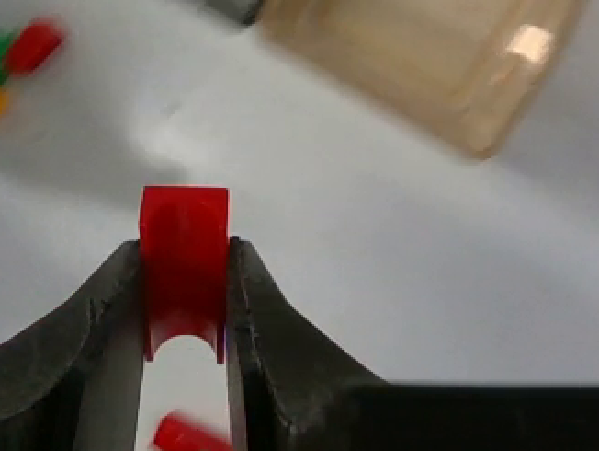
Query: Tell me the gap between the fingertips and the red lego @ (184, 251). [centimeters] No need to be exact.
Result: Approximately 2cm.
